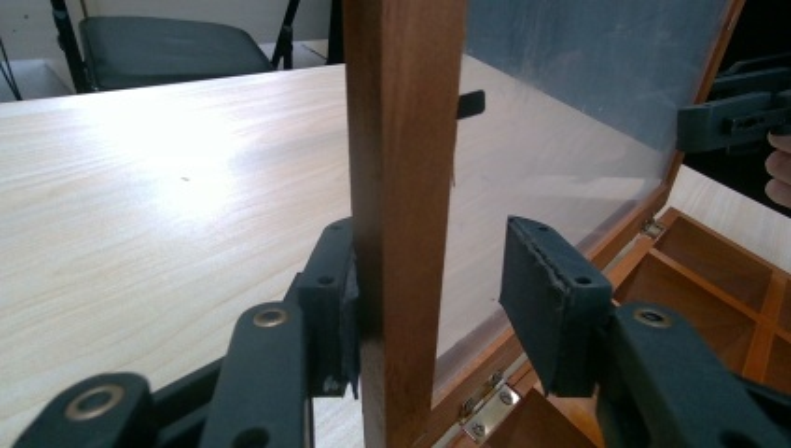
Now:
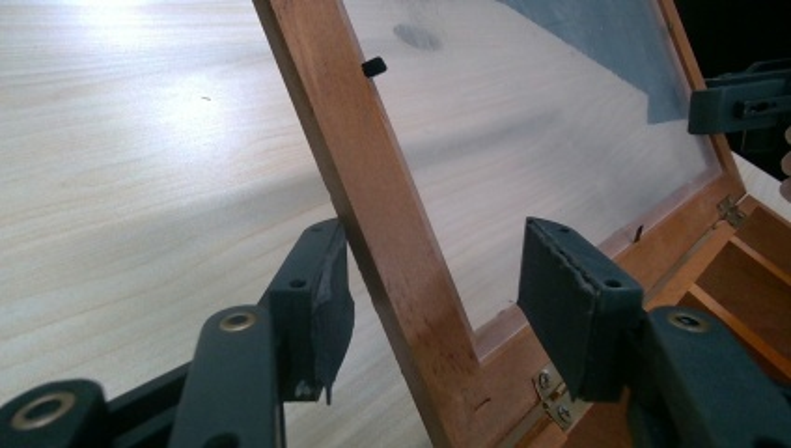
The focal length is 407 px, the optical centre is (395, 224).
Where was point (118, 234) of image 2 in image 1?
[105, 312]
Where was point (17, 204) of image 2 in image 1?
[16, 295]
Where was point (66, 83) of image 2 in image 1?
[60, 180]
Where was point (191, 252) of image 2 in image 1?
[171, 323]
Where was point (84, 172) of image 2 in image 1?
[76, 259]
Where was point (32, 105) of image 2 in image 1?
[31, 204]
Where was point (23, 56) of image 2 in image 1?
[24, 161]
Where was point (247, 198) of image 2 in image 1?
[222, 267]
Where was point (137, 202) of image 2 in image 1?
[122, 281]
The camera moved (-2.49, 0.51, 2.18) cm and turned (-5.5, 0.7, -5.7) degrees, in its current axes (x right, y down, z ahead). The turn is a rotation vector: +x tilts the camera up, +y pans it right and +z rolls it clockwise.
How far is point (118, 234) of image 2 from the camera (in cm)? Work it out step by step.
In image 1: (105, 312)
Lens distortion: small
With the camera's turn undone = (105, 312) rotated by (5.5, -0.7, 5.7) degrees = (96, 243)
Shift in x = 96 - 118 = -22 px
Pixels from centre = 96 - 395 = -299 px
Depth = (focal length * move right - pixels from centre * move ahead) / shift = (407 * (-2.49) - (-299) * 2.18) / (-22) = (-1013.43 - (-651.82)) / (-22) = -361.61 / (-22) = 16.4 cm
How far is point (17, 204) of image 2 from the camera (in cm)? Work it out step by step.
In image 1: (16, 295)
Lens distortion: small
With the camera's turn undone = (16, 295) rotated by (5.5, -0.7, 5.7) degrees = (6, 218)
Shift in y = 218 - 204 = 14 px
Pixels from centre = 218 - 224 = -6 px
Depth = (focal length * move down - pixels from centre * move ahead) / shift = (407 * 0.51 - (-6) * 2.18) / 14 = (207.57 - (-13.08)) / 14 = 220.65 / 14 = 15.8 cm
